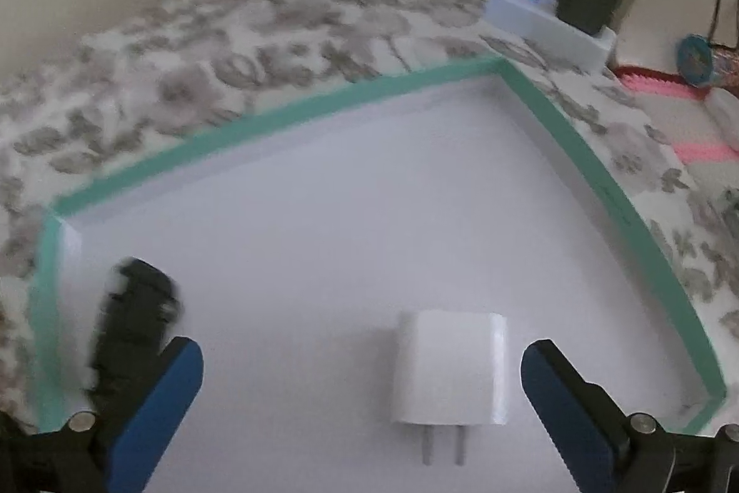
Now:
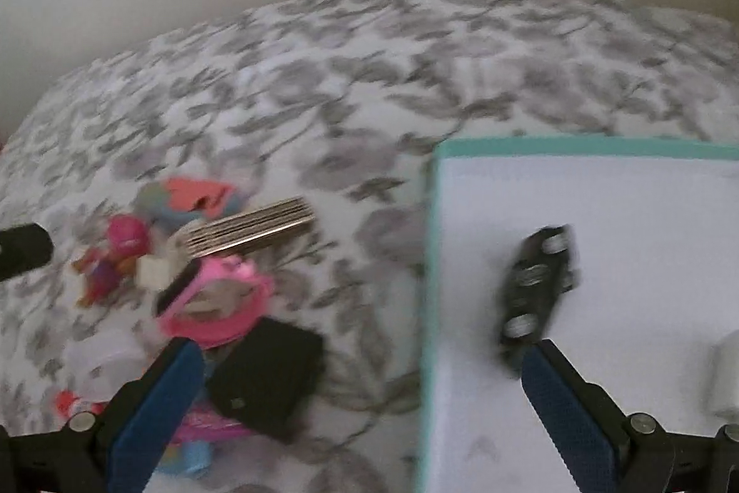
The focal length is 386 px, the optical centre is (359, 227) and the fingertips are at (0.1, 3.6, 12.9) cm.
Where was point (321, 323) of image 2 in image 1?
[15, 399]
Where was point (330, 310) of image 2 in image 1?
[18, 385]
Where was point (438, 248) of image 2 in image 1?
[50, 314]
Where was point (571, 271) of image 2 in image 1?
[172, 300]
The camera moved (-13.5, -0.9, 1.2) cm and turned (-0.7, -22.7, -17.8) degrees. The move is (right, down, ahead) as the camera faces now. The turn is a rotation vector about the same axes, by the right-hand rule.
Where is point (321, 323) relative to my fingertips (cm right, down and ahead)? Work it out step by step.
Same point in image 1: (15, 399)
Lens distortion: too large to triangulate
Estimated depth ≈ 20.5 cm
Right of the camera = (x - centre x) · depth / focal length = (321 - 359) · 20.5 / 386 = -2.0 cm
Down from the camera = (y - centre y) · depth / focal length = (323 - 227) · 20.5 / 386 = 5.1 cm
From the fingertips = (right, down, depth) - fingertips = (-2.0, 5.1, 20.5) - (0.1, 3.6, 12.9) = (-2.1, 1.5, 7.6) cm
Between the fingers? no
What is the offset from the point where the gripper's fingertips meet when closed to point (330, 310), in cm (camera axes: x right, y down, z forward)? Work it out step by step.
Same point in image 1: (18, 385)
Lens distortion: too large to triangulate
Estimated depth ≈ 20.8 cm
Right of the camera = (x - centre x) · depth / focal length = (330 - 359) · 20.8 / 386 = -1.6 cm
Down from the camera = (y - centre y) · depth / focal length = (310 - 227) · 20.8 / 386 = 4.5 cm
From the fingertips = (right, down, depth) - fingertips = (-1.6, 4.5, 20.8) - (0.1, 3.6, 12.9) = (-1.7, 0.9, 7.9) cm
Between the fingers? no
